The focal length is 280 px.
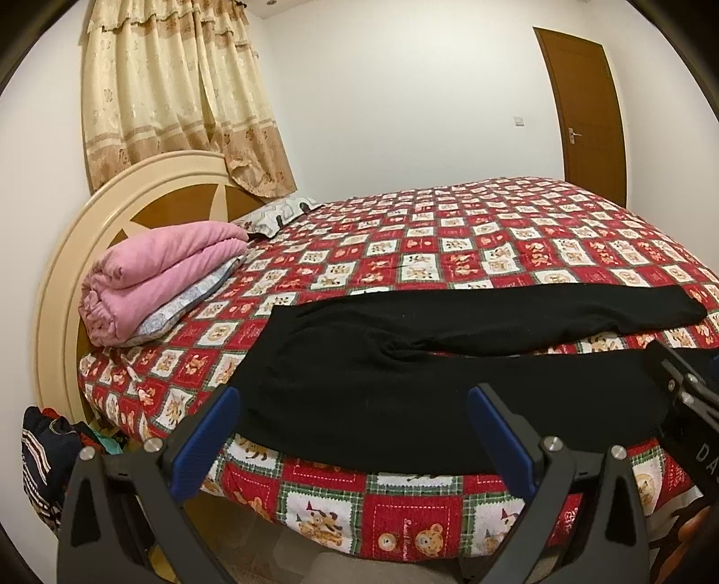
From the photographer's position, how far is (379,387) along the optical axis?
12.36 inches

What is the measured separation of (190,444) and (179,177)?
1.339 meters

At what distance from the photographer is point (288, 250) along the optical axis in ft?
2.860

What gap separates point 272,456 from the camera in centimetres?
28.3

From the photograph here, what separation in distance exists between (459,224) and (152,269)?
2.891 feet

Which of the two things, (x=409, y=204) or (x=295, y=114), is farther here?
(x=295, y=114)

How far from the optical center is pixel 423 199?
3.749 ft

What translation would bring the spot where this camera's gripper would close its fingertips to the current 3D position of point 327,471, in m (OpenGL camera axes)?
(-0.025, -0.141, -0.126)

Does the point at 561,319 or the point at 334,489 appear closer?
the point at 334,489

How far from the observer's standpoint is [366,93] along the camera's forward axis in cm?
183.6

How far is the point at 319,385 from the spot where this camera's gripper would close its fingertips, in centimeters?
21.5

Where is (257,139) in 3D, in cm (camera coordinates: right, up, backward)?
(-61.9, 109.9, -150.0)

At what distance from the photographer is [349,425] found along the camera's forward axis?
0.283m

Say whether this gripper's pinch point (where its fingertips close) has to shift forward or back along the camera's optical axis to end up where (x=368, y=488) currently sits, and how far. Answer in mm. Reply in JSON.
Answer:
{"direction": "forward", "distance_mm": 102}

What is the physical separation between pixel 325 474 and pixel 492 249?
23.04 inches

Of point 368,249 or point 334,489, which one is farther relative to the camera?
point 368,249

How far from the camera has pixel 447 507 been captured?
0.193m

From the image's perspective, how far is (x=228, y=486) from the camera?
26.3 cm

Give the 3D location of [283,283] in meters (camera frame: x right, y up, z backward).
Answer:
(-0.168, 0.057, -0.666)

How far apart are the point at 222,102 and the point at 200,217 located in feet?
2.710

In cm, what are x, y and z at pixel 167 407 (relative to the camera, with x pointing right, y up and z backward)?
(-32.0, -17.5, -37.7)

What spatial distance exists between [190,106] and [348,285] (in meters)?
1.394

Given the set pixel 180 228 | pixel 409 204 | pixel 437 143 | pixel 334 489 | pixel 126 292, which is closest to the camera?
pixel 334 489

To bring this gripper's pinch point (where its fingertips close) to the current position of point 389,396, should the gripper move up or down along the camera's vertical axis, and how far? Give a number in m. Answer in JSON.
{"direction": "down", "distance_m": 0.067}

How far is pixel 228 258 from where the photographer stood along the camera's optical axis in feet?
2.690

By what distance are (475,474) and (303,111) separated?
2667mm

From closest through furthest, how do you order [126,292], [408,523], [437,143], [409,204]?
[408,523], [126,292], [409,204], [437,143]
